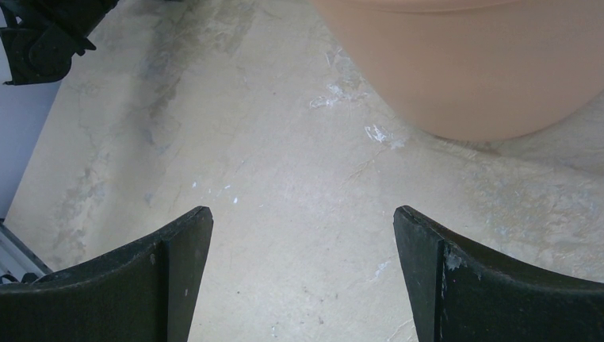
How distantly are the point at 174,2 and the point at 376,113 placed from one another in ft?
1.288

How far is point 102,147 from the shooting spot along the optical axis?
0.550 meters

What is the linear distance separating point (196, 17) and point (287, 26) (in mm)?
167

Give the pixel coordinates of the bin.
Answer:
(479,67)

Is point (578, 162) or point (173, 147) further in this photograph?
point (173, 147)

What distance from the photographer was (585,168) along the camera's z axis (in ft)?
0.880

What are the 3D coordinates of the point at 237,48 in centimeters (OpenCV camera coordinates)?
(-8.6, -16.4, 46.2)

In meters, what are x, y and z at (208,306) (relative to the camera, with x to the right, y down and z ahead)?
(-0.110, 0.160, 0.401)

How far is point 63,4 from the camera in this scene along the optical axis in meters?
0.408

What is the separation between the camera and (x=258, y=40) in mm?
448

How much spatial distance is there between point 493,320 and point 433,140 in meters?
0.275

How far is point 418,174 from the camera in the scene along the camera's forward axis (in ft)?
1.065

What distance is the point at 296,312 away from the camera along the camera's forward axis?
351 mm

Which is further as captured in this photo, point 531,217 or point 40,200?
point 40,200

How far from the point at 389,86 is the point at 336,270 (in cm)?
19.5

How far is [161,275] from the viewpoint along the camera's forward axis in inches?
3.86

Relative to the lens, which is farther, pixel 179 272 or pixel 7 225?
pixel 7 225

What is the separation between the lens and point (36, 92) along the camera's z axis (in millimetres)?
635
